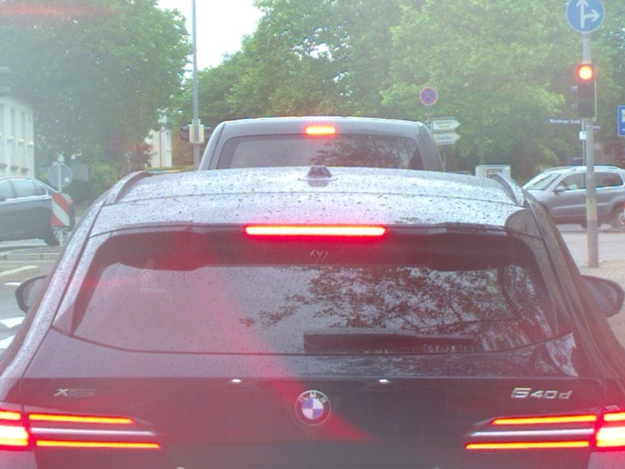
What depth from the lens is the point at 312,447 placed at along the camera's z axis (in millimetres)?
5293

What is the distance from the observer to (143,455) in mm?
5387

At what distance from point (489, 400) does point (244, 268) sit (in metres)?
0.64

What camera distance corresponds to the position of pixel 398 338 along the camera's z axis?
5324 millimetres

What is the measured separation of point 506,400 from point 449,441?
0.16 meters

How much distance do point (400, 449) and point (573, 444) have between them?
40cm

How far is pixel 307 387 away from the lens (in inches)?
208

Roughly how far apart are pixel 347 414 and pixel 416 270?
0.36 meters

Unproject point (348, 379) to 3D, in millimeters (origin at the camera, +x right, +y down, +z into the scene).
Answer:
(82, 330, 5314)

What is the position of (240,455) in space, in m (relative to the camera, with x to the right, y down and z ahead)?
(-0.16, 0.50, 5.32)

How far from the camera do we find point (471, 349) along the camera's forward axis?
5.29 metres

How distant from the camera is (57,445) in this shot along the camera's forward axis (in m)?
5.36

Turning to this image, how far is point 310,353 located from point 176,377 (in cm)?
31

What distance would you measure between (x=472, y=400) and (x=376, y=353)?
0.26m

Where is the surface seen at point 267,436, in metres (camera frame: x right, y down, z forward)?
(-0.10, 0.45, 5.29)

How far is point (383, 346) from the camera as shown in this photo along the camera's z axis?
5.33 meters

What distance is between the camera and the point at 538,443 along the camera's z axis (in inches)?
209

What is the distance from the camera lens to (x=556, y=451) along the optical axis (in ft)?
17.4
